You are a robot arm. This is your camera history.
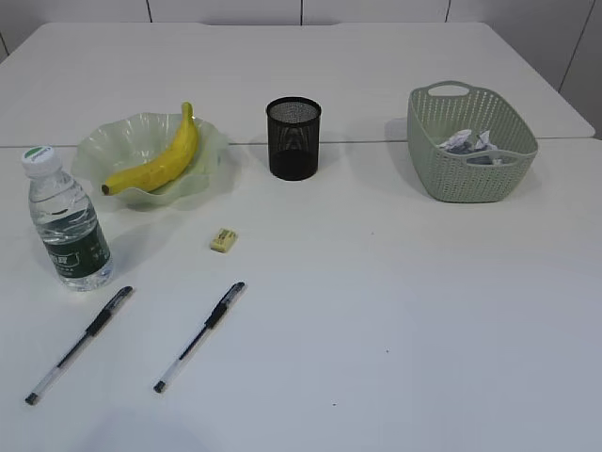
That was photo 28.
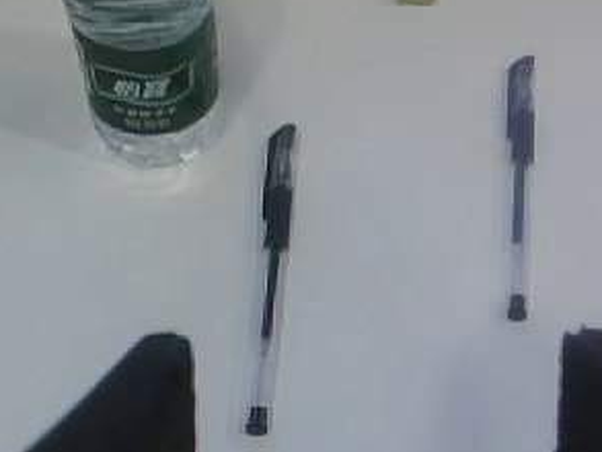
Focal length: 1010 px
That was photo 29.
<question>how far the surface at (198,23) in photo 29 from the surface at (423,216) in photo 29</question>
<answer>5.3 in</answer>
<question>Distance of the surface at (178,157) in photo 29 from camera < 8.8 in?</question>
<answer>no</answer>
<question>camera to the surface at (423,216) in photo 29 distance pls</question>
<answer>18.0 in</answer>
